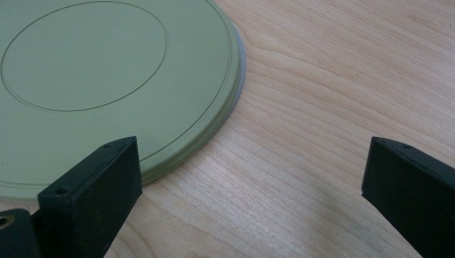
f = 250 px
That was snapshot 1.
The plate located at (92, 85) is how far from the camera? 12.1 cm.
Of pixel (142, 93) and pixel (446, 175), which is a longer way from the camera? Pixel (142, 93).
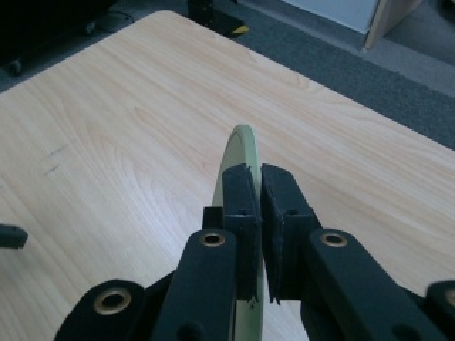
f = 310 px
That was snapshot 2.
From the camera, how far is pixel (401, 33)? 142.5 cm.
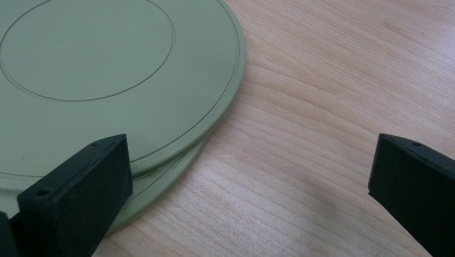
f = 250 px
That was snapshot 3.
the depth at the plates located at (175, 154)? 10.7 cm.
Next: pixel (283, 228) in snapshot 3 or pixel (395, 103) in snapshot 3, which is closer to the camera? Pixel (283, 228) in snapshot 3.
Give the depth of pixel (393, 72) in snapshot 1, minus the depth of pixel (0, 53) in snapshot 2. -98.4 cm.
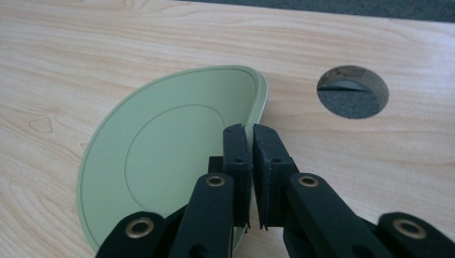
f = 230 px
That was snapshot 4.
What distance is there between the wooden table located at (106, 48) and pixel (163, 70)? 8.1 cm.
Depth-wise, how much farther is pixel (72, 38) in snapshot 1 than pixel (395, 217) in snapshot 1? 5.8 cm.
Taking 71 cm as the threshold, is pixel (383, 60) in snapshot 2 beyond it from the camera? Yes.
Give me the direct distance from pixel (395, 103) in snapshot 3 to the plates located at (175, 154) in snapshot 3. 13.3 cm.
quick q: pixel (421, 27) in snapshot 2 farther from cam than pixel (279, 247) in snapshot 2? Yes.
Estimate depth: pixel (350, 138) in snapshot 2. 33.9 cm.
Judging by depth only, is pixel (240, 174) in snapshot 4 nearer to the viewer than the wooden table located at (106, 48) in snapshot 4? Yes.
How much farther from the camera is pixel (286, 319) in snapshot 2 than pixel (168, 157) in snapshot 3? 13.4 cm.
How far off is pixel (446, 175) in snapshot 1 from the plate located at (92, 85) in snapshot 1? 14.0 cm.
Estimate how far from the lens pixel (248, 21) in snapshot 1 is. 17.3 cm.
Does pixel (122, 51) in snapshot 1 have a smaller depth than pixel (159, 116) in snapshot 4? Yes.
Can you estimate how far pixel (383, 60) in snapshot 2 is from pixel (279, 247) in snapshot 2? 148.8 cm.
